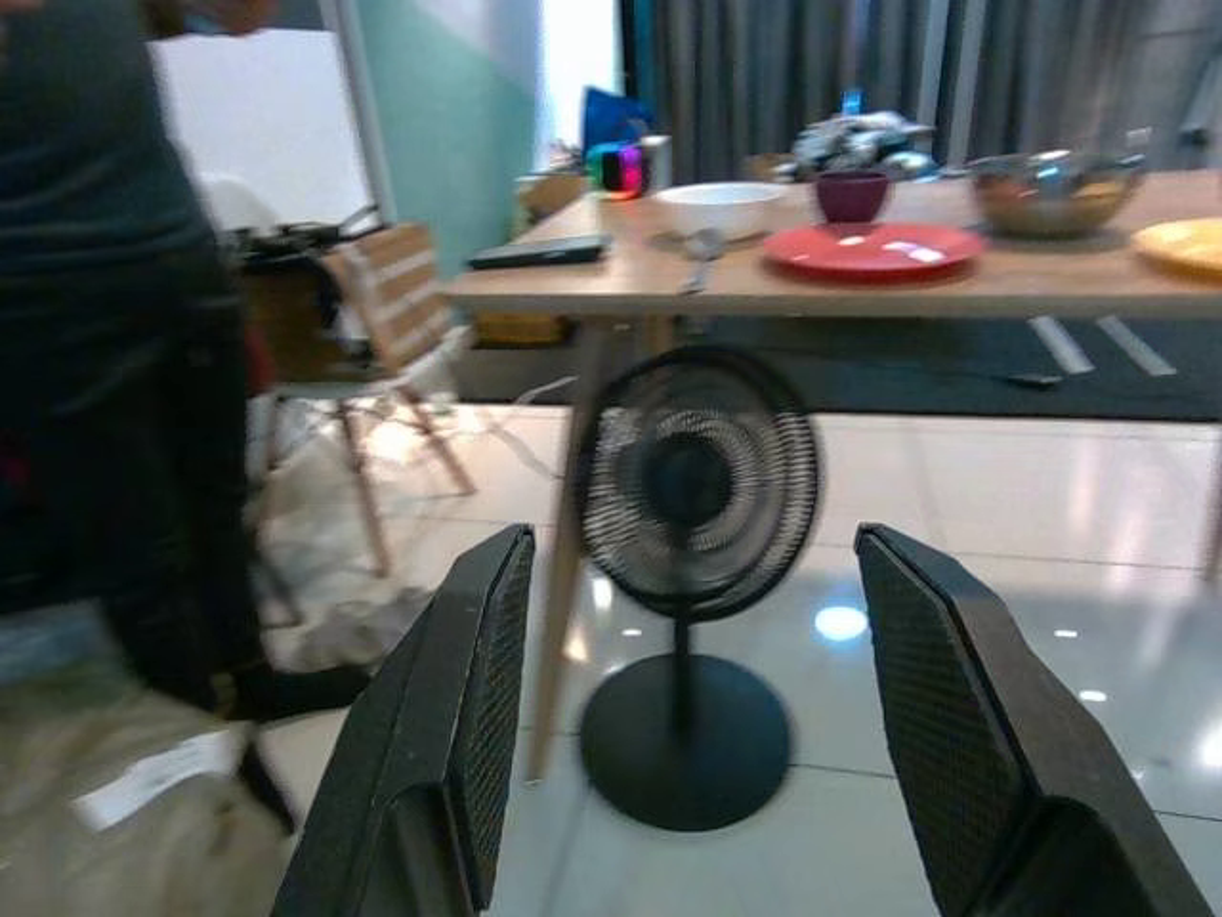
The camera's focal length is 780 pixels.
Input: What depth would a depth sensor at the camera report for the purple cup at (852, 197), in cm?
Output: around 83.2cm
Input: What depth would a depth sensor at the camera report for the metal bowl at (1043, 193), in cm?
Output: around 77.7cm
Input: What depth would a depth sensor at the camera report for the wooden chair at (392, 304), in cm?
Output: around 136.5cm
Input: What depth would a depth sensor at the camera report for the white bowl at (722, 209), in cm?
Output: around 83.4cm
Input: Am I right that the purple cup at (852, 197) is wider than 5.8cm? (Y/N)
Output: Y
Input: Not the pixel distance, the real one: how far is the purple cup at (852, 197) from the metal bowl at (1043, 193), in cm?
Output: around 18.4cm
